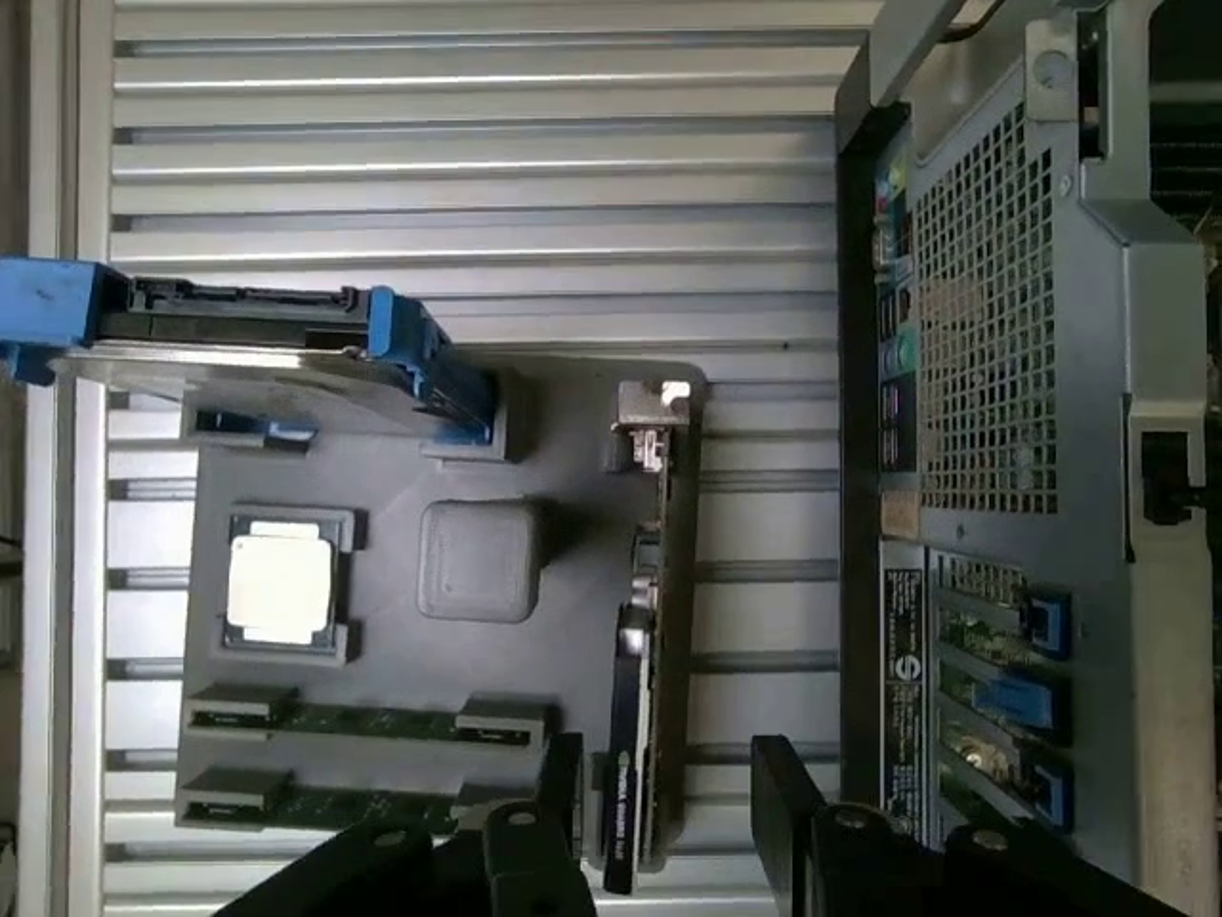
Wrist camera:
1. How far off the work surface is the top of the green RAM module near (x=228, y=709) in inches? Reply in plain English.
Measured up from the work surface, the highest point of the green RAM module near (x=228, y=709) is at 1.2 inches.
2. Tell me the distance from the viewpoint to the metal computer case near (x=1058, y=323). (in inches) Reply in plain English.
Along the camera's viewing axis, the metal computer case near (x=1058, y=323) is 7.2 inches out.
